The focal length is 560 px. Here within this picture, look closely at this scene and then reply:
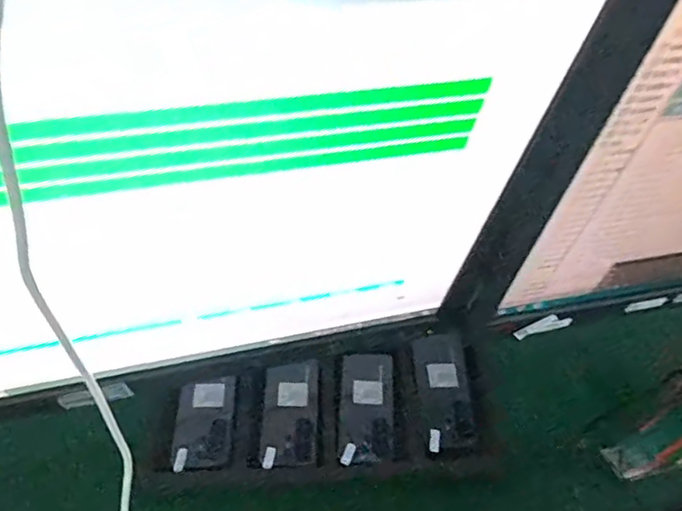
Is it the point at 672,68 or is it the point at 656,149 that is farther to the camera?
the point at 656,149

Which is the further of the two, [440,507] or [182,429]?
[182,429]

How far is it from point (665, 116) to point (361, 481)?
612mm

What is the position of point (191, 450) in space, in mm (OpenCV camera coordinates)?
(-197, 258, 739)

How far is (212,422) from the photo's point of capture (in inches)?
30.12

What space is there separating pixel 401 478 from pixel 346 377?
0.529 ft

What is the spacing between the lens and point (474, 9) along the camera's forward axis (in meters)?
0.205

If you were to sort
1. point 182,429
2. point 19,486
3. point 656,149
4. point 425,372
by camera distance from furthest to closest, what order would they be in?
1. point 425,372
2. point 182,429
3. point 19,486
4. point 656,149

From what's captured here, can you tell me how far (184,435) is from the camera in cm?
75.0

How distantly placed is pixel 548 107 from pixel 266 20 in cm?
11.4

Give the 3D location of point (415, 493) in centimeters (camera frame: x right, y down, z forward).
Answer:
(9.5, 30.3, 71.2)

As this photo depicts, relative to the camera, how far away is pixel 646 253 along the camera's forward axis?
350 millimetres

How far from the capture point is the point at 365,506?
69.6 cm

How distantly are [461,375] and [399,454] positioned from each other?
148mm

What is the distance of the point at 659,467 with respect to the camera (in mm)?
751

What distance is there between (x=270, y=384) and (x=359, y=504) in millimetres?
206

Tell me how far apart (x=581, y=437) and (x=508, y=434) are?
0.316 feet

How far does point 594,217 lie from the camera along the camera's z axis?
30.6 centimetres

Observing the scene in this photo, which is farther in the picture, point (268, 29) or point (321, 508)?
point (321, 508)

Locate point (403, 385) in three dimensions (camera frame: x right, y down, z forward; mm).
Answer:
(91, 190, 815)

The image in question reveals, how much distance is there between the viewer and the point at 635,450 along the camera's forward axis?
74.2 cm

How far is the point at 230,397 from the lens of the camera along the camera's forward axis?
0.788m

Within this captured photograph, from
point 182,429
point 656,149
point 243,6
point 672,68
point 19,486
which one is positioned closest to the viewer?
point 243,6
